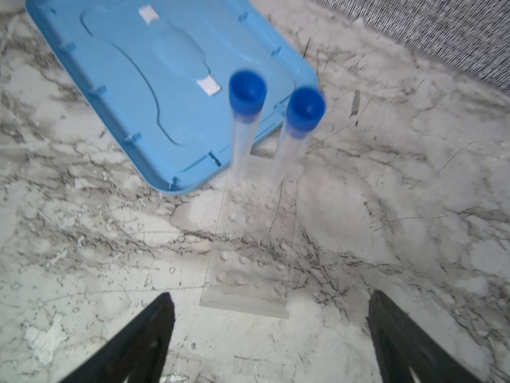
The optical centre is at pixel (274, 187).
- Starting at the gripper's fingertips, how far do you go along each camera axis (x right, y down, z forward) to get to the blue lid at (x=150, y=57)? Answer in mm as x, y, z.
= -151, -203, 181
